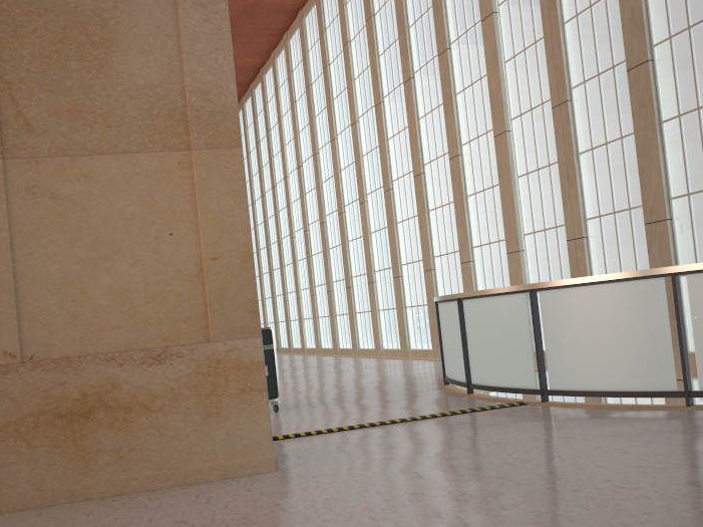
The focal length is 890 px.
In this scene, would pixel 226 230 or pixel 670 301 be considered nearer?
pixel 226 230

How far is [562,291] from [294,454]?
456cm

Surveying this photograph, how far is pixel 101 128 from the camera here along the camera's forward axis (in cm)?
928

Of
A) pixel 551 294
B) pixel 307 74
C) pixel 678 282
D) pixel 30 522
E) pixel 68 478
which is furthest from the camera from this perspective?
pixel 307 74

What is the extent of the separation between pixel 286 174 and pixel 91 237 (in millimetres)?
42463

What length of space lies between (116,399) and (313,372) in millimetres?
17746

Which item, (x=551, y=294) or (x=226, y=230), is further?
(x=551, y=294)

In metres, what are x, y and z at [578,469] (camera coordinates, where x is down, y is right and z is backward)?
(1.84, 2.02, -7.91)

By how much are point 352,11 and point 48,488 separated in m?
32.5

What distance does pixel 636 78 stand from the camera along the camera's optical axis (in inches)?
792

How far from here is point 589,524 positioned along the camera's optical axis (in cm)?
598

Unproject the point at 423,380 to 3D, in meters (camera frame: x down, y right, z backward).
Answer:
(2.57, 1.58, -19.41)

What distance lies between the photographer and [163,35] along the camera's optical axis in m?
9.57

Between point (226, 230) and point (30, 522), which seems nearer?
point (30, 522)

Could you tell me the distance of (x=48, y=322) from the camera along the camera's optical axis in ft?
29.4

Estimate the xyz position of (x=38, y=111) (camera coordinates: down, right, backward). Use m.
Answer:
(-1.55, -3.21, -9.11)

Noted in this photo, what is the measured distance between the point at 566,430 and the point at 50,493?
5709 mm

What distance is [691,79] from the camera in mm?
18629

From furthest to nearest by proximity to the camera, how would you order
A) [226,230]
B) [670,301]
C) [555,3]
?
[555,3]
[670,301]
[226,230]

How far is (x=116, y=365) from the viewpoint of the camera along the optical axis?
9.08 meters

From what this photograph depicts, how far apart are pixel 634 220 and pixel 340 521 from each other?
51.8 feet

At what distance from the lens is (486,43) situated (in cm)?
2673

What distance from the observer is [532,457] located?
8743 mm
